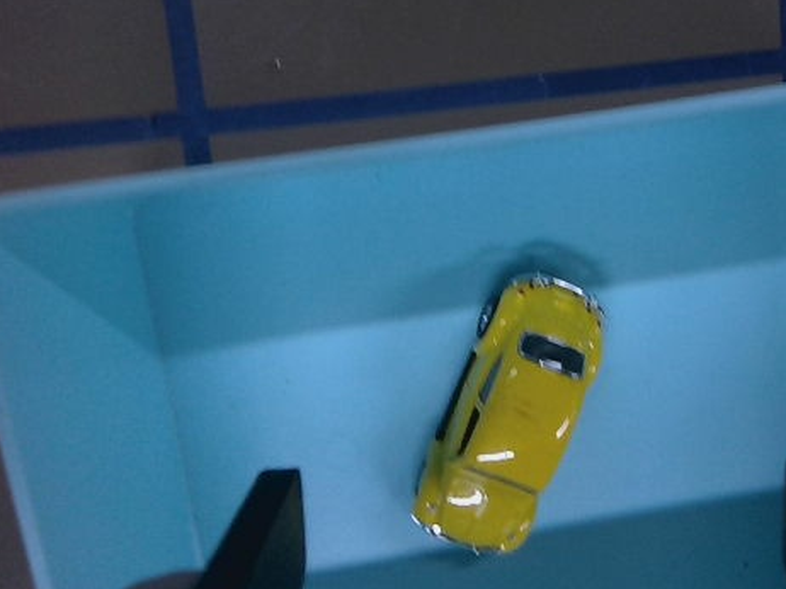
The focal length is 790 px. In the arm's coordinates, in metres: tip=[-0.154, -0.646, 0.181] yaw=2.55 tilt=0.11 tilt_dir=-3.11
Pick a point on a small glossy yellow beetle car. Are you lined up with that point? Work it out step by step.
Small glossy yellow beetle car: pixel (504, 433)
Going straight down, the gripper lands at: (476, 323)
Error right in the picture ≈ 0.008 m
Error up in the picture ≈ -0.039 m
Picture right, in the arm's axes = (cos(yaw), sin(yaw)) = (cos(2.55), sin(2.55)) = (-0.830, 0.558)
Picture up, in the arm's axes = (-sin(yaw), cos(yaw)) = (-0.558, -0.830)
Move = error right * picture right + error up * picture up = 0.008 * (-0.830, 0.558) + (-0.039) * (-0.558, -0.830) = (0.015, 0.037) m
Goal = tip + move = (-0.154, -0.646) + (0.015, 0.037) = (-0.139, -0.609) m
Length of the move = sqrt(0.015^2 + 0.037^2) = 0.040 m
Lined up (within 0.02 m)? 0.040 >= 0.02, so no
